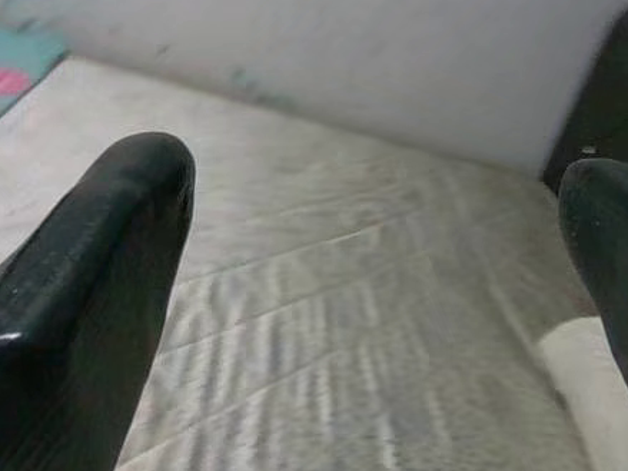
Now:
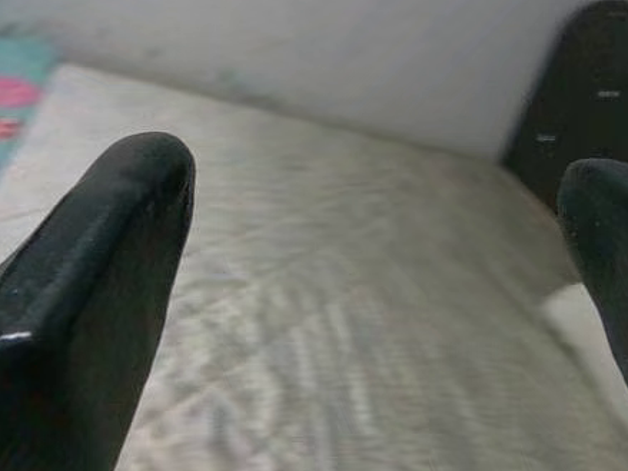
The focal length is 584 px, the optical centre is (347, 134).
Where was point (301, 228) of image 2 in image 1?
[265, 232]
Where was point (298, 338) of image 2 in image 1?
[209, 351]
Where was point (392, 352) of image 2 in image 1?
[322, 378]
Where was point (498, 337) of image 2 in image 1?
[471, 372]
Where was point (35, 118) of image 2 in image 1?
[15, 107]
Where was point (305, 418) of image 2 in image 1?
[177, 444]
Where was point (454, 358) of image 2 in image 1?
[401, 392]
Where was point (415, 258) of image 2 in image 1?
[395, 274]
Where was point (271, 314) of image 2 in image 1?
[188, 321]
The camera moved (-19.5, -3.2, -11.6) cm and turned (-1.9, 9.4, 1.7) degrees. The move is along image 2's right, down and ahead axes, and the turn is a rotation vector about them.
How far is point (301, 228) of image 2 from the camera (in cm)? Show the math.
Same point in image 1: (265, 232)
Lens distortion: small
Corrected for the turn = (265, 232) rotated by (1.9, -9.4, -1.7) degrees = (168, 219)
Disparity in x = 168 - 301 = -133 px
Pixels from centre = 168 - 347 = -179 px
Depth = (focal length * move right - pixels from centre * move ahead) / disparity = (584 * (-19.5) - (-179) * (-11.6)) / (-133) = (-11388 - 2076.4) / (-133) = -13464.4 / (-133) = 101.2 cm
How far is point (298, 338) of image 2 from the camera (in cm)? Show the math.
Same point in image 1: (209, 351)
Lens distortion: small
Corrected for the turn = (209, 351) rotated by (1.9, -9.4, -1.7) degrees = (112, 346)
Disparity in x = 112 - 298 = -186 px
Pixels from centre = 112 - 347 = -235 px
Depth = (focal length * move right - pixels from centre * move ahead) / disparity = (584 * (-19.5) - (-235) * (-11.6)) / (-186) = (-11388 - 2726) / (-186) = -14114 / (-186) = 75.9 cm
